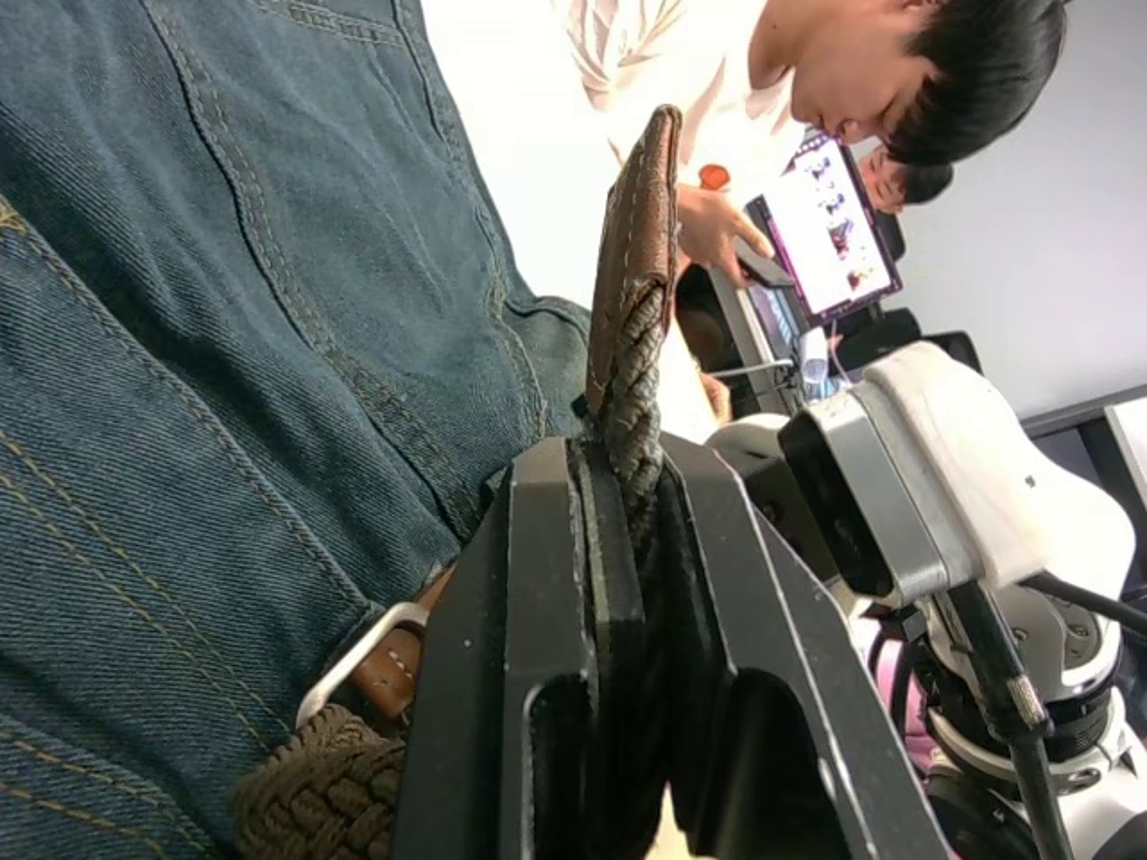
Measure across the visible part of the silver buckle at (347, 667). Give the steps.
True size: about 3.3 cm
Opposite edges: (301, 704), (421, 608)
Size in pixels = sqrt((421 - 301)^2 + (704 - 608)^2) = 154 px
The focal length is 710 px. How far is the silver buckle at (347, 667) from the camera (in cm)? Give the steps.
Depth = focal length * true size / size in pixels = 710 * 3.3 / 154 = 15.2 cm
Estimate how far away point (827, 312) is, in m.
1.42
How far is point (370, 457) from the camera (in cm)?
19.5
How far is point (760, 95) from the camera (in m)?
0.88
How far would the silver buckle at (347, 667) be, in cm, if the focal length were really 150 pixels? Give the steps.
Depth = focal length * true size / size in pixels = 150 * 3.3 / 154 = 3.2 cm
